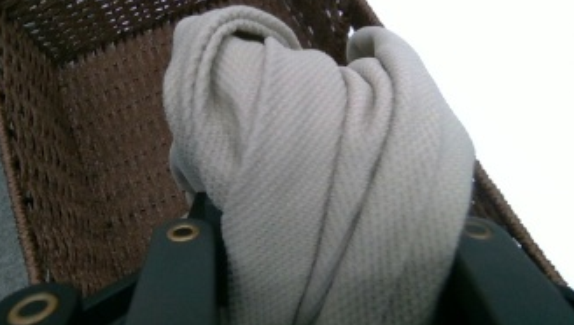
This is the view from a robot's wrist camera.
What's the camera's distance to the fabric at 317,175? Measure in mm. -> 73 millimeters
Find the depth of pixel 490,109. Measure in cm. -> 37 centimeters
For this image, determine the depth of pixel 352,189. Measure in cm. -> 7 centimeters
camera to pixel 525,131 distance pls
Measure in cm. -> 37 centimeters
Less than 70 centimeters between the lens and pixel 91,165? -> Yes
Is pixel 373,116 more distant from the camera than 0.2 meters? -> No
